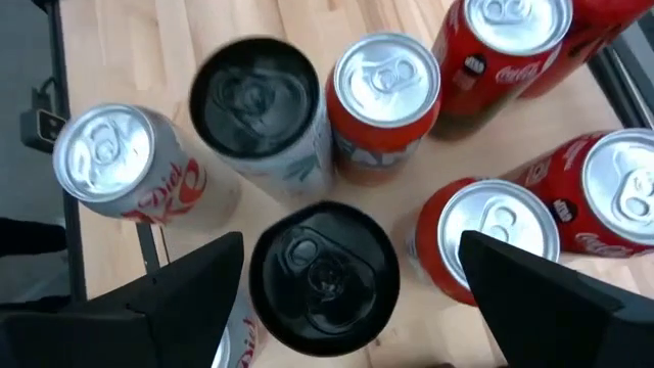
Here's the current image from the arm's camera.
The red can at pixel (591, 178): how far in front of the fingers, along the direction the hand points?

Something like 50 millimetres.

Is the gripper going to be short of the black-topped can at pixel (258, 100) even after moving 90 millimetres in the direction it points?

no

How far left or right of the fingertips is the red can at pixel (591, 178)?

Approximately 115 millimetres to the right.

camera view, up or down, to get the fingers pointed at the black-topped can at pixel (258, 100)

Shift up.

Should you shift left or right to be lined up with the black-topped can at pixel (258, 100)?

Looks like left.

